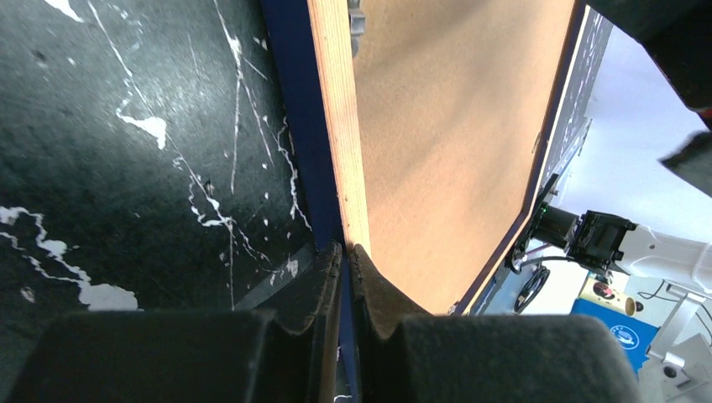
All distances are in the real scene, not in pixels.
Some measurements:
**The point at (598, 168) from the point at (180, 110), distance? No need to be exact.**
91 cm

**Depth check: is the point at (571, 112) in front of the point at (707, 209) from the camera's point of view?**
yes

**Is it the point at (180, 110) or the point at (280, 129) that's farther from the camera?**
the point at (280, 129)

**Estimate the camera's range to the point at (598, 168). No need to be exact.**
79 cm

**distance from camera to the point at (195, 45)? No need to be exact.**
9 cm

